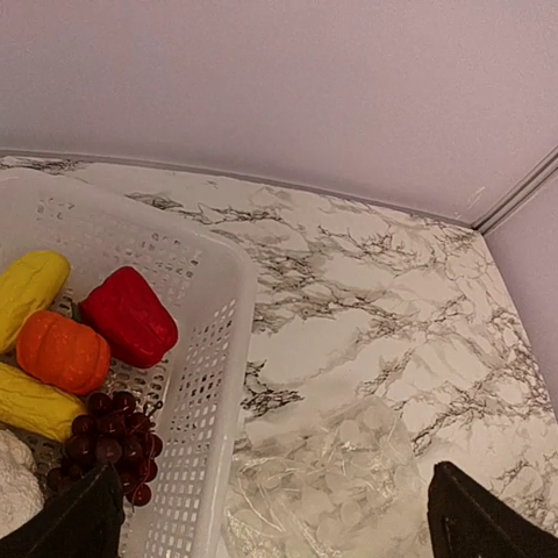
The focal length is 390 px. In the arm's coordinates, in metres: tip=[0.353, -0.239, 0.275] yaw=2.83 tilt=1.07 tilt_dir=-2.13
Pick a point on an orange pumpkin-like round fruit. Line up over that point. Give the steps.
Orange pumpkin-like round fruit: at (62, 351)
Going straight down, the gripper lands at: (153, 504)
Gap right in the picture ≈ -0.087 m
Gap up in the picture ≈ 0.097 m
Picture right, in the arm's axes = (cos(yaw), sin(yaw)) = (cos(2.83), sin(2.83)) = (-0.952, 0.307)
Picture up, in the arm's axes = (-sin(yaw), cos(yaw)) = (-0.307, -0.952)
Move = gap right * picture right + gap up * picture up = -0.087 * (-0.952, 0.307) + 0.097 * (-0.307, -0.952) = (0.053, -0.119) m
New position = tip + move = (0.353, -0.239) + (0.053, -0.119) = (0.406, -0.358) m
Distance to move = sqrt(0.053^2 + (-0.119)^2) = 0.130 m
Lined up before moving (within 0.02 m)? 0.130 >= 0.02, so no
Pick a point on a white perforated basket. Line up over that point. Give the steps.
White perforated basket: at (21, 212)
Going straight down, the gripper lands at: (153, 504)
Gap right in the picture ≈ -0.164 m
Gap up in the picture ≈ 0.219 m
Picture right, in the arm's axes = (cos(yaw), sin(yaw)) = (cos(2.83), sin(2.83)) = (-0.952, 0.307)
Picture up, in the arm's axes = (-sin(yaw), cos(yaw)) = (-0.307, -0.952)
Move = gap right * picture right + gap up * picture up = -0.164 * (-0.952, 0.307) + 0.219 * (-0.307, -0.952) = (0.089, -0.259) m
New position = tip + move = (0.353, -0.239) + (0.089, -0.259) = (0.442, -0.498) m
Distance to move = sqrt(0.089^2 + (-0.259)^2) = 0.274 m
Lined up before moving (within 0.02 m)? 0.274 >= 0.02, so no
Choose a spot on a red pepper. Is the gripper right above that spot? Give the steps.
Red pepper: at (124, 310)
Going straight down, the gripper lands at: (153, 504)
Gap right in the picture ≈ -0.046 m
Gap up in the picture ≈ 0.150 m
Picture right, in the arm's axes = (cos(yaw), sin(yaw)) = (cos(2.83), sin(2.83)) = (-0.952, 0.307)
Picture up, in the arm's axes = (-sin(yaw), cos(yaw)) = (-0.307, -0.952)
Move = gap right * picture right + gap up * picture up = -0.046 * (-0.952, 0.307) + 0.150 * (-0.307, -0.952) = (-0.002, -0.157) m
New position = tip + move = (0.353, -0.239) + (-0.002, -0.157) = (0.351, -0.396) m
Distance to move = sqrt((-0.002)^2 + (-0.157)^2) = 0.157 m
Lined up (within 0.02 m)? 0.157 >= 0.02, so no
